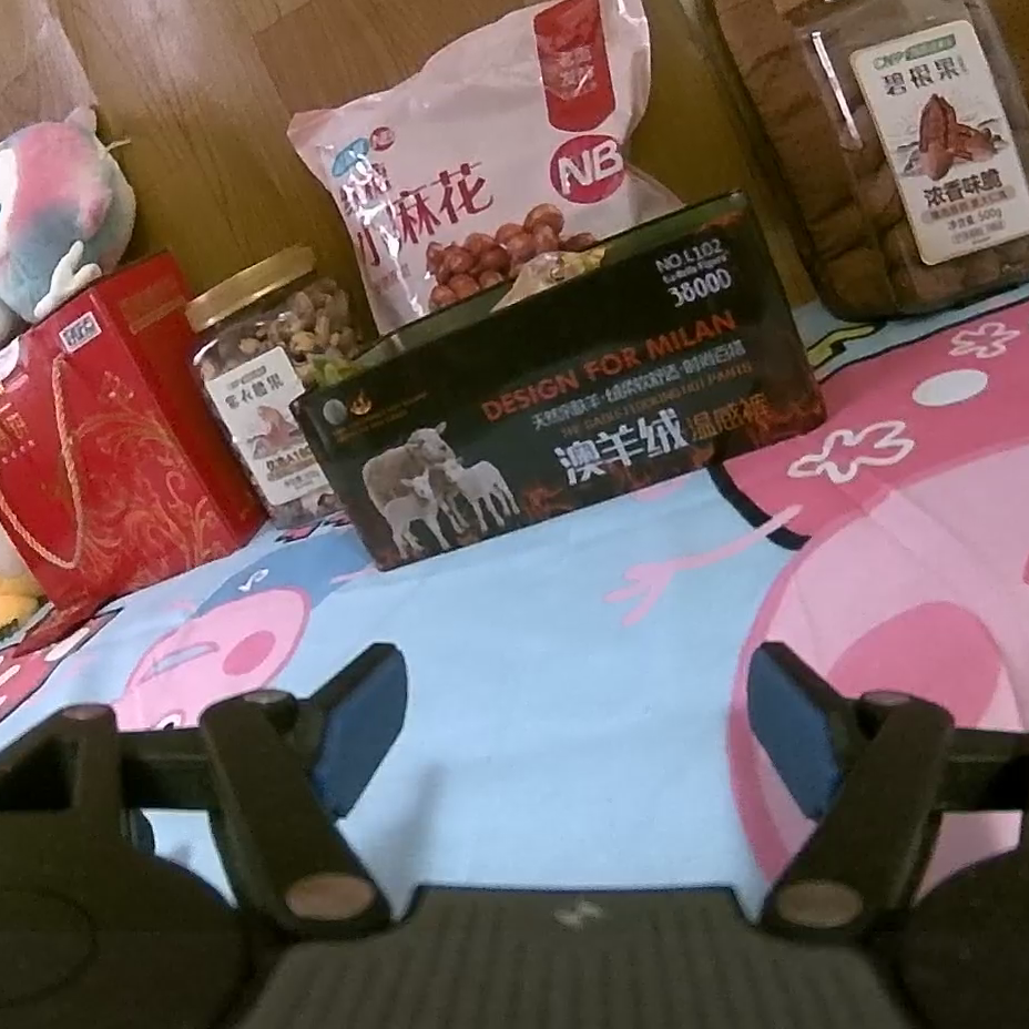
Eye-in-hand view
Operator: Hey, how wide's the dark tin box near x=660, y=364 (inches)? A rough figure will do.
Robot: approx. 3 in
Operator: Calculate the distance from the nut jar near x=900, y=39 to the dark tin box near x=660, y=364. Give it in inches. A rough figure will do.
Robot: approx. 7 in
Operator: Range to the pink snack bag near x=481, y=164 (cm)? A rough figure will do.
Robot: approx. 44 cm
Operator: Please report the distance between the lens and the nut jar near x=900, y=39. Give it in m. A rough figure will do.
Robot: approx. 0.30 m
